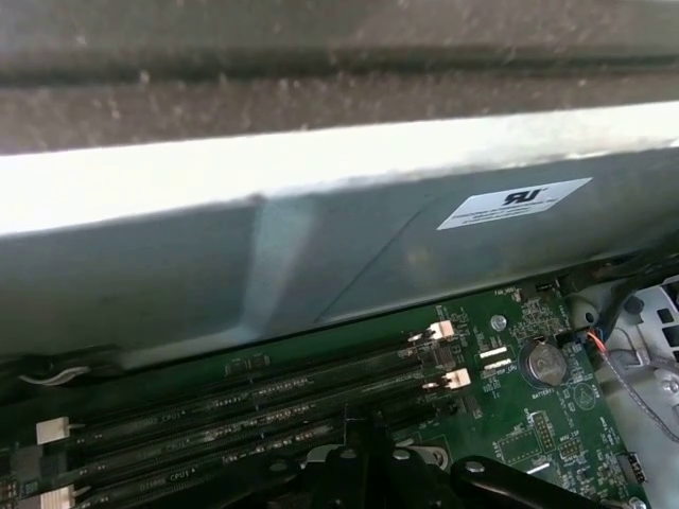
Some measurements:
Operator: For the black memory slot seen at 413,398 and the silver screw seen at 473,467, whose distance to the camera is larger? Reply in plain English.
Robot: The black memory slot is further away.
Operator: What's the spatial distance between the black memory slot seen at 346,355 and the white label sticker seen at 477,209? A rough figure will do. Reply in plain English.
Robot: I'd say 4 in.
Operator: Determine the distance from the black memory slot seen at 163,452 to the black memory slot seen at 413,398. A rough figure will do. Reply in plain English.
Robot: Around 4 in, point to point.
